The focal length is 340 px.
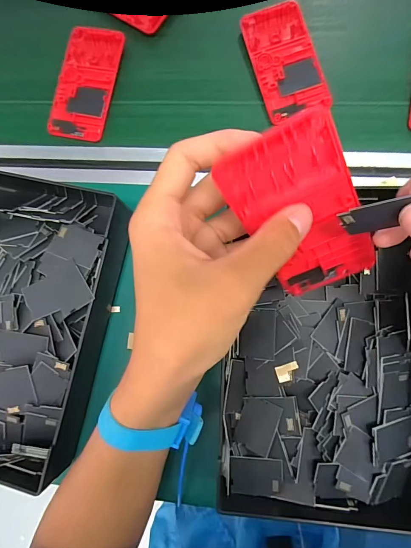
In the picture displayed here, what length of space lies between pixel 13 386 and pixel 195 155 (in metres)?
0.244

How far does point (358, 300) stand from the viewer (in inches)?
11.08

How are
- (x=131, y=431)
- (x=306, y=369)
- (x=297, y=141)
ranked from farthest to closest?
1. (x=306, y=369)
2. (x=131, y=431)
3. (x=297, y=141)

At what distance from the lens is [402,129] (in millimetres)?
324

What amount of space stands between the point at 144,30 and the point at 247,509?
46.9cm

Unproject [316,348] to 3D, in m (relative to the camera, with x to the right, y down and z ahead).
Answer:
(0.089, 0.060, 0.273)

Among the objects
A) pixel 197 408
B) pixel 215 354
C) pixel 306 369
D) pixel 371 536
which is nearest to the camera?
pixel 215 354

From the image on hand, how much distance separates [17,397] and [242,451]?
0.193m

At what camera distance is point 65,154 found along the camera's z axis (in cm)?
34.8

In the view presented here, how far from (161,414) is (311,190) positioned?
15.4 centimetres

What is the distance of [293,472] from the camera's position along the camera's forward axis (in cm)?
26.8

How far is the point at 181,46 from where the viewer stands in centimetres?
36.5

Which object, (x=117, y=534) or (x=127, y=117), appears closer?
(x=117, y=534)

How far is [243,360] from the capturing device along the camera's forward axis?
0.285 m

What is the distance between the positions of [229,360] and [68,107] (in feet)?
1.025

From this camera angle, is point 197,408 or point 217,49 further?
point 217,49

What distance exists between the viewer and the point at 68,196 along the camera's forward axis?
1.088 ft

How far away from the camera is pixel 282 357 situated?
274 mm

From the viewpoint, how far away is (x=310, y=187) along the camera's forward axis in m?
0.183

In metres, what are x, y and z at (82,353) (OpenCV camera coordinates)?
(-0.104, 0.067, 0.286)

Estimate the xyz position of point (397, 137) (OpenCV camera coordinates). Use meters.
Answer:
(0.183, -0.130, 0.323)

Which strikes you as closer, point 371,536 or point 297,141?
point 297,141

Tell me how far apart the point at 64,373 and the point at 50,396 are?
0.076 ft
